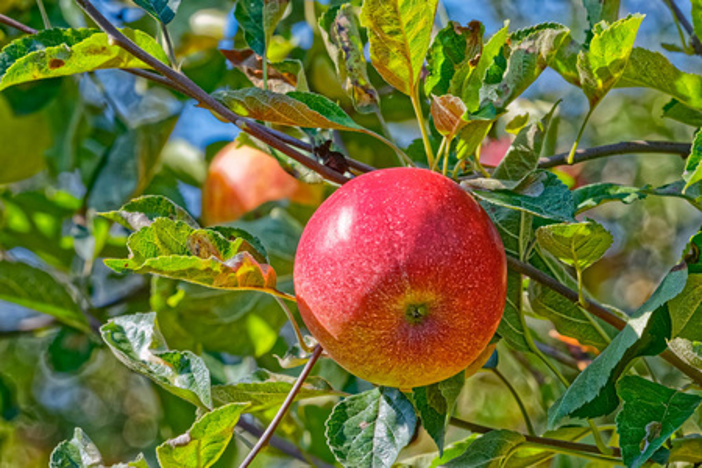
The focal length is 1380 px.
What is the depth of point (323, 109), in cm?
51.2
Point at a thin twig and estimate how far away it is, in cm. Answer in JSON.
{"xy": [535, 439], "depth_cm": 54.9}
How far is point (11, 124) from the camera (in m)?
0.825
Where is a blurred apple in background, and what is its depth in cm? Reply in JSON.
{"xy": [248, 184], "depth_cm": 76.3}
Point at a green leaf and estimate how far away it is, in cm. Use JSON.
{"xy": [195, 256], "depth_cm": 47.2}
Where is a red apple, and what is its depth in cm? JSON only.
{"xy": [401, 278], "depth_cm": 46.5}
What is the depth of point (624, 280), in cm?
100.2
